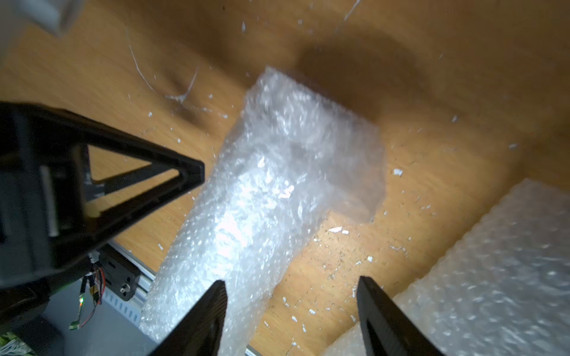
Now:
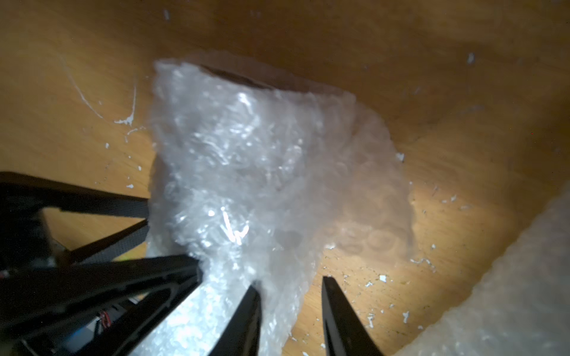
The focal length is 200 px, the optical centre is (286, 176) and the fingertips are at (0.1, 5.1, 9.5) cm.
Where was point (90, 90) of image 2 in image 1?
[147, 64]
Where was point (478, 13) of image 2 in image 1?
[463, 92]
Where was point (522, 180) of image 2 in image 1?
[470, 201]
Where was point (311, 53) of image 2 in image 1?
[353, 87]
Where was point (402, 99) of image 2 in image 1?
[408, 134]
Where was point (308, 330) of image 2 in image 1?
[301, 297]
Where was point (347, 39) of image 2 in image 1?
[381, 85]
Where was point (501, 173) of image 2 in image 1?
[460, 194]
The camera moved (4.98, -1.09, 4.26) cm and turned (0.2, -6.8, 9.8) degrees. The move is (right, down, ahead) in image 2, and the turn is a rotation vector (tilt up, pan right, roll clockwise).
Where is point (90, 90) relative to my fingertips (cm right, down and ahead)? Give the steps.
Same point in image 1: (147, 64)
Lens distortion: small
Without the rotation = (147, 64) rotated by (-0.2, 6.8, -9.8) degrees = (165, 95)
Shift in x = 165 − 90 = 75 px
Pixels from centre = 165 − 286 = -121 px
Depth = (focal length × move right − pixels from centre × move ahead) / shift = (200 × 4.98 − (-121) × 4.26) / 75 = (996 − (-515.46)) / 75 = 1511.46 / 75 = 20.2 cm
Right of the camera ≈ -20.0 cm
Down from the camera ≈ -8.1 cm
From the fingertips = (right, down, depth) − fingertips = (-20.0, -8.1, 20.2) − (0.1, 5.1, 9.5) = (-20.1, -13.2, 10.7) cm
Between the fingers? no
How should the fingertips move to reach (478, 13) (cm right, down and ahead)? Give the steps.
Same point in image 1: (463, 92)
Lens distortion: small
Without the rotation = (463, 92) rotated by (-0.2, 6.8, -9.8) degrees = (490, 48)
Shift in y = 48 − 13 = 35 px
Pixels from centre = 48 − 176 = -128 px
Depth = (focal length × move down − pixels from centre × move ahead) / shift = (200 × (-1.09) − (-128) × 4.26) / 35 = (-218 − (-545.28)) / 35 = 327.28 / 35 = 9.4 cm
Right of the camera ≈ 9.1 cm
Down from the camera ≈ -7.2 cm
From the fingertips = (right, down, depth) − fingertips = (9.1, -7.2, 9.4) − (0.1, 5.1, 9.5) = (9.0, -12.3, -0.1) cm
Between the fingers? no
